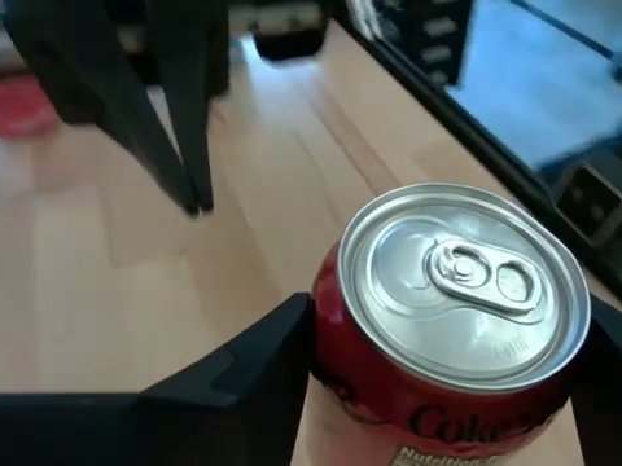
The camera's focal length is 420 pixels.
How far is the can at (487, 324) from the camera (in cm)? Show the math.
True size ≈ 5.4 cm
Edges: (315, 324), (588, 324)
Size in the image = 588 - 315 = 273 px
Depth = focal length × true size / size in the image = 420 × 5.4 / 273 = 8.3 cm
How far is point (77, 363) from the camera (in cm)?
24.2
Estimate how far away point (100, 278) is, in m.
0.278
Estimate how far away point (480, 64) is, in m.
1.986
